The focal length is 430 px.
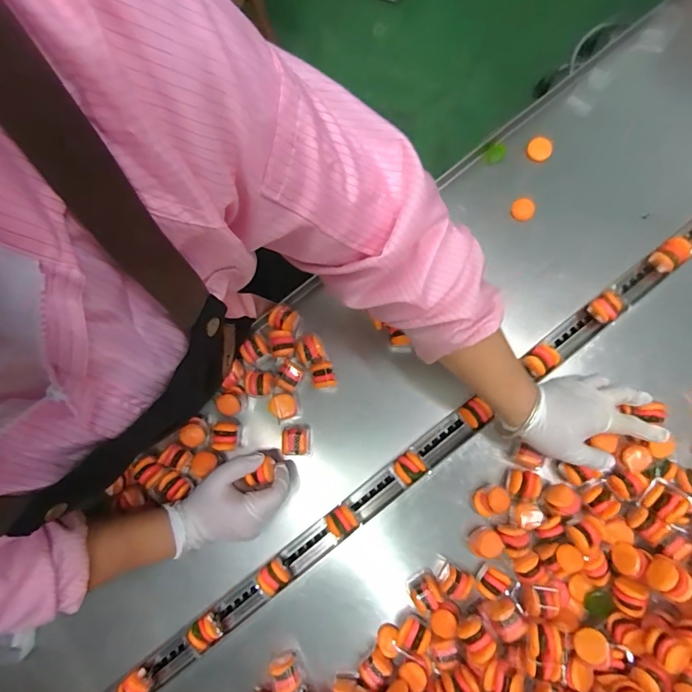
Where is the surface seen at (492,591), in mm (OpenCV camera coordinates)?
(156, 262, 460)

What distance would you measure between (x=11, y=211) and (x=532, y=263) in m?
0.515

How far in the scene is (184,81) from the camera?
19.1 centimetres

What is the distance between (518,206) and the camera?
0.554m

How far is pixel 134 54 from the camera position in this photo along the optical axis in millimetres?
181

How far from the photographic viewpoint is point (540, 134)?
554 mm

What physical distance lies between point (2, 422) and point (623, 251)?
613 mm

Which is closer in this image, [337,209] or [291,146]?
[291,146]

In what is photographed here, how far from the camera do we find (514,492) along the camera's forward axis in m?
0.478

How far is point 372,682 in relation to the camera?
1.476 feet

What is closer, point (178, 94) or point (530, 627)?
point (178, 94)

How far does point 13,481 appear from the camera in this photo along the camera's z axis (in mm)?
253

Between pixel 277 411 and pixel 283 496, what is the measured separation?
0.304 ft

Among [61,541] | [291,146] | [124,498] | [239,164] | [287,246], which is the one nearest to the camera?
[239,164]

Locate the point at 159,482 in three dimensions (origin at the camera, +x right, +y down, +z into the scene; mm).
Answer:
(-216, 159, 493)

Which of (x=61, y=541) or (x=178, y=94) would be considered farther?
(x=61, y=541)

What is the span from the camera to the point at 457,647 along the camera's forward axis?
1.465 ft

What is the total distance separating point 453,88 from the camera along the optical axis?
1578 mm

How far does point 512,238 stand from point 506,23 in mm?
1277

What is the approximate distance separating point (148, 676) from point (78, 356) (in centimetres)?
48.9

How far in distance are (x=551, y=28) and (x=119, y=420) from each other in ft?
5.399

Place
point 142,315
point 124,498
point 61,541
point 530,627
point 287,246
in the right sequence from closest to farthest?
point 142,315 < point 287,246 < point 61,541 < point 530,627 < point 124,498

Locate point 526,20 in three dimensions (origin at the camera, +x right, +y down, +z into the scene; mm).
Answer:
(561, -1010, 1375)
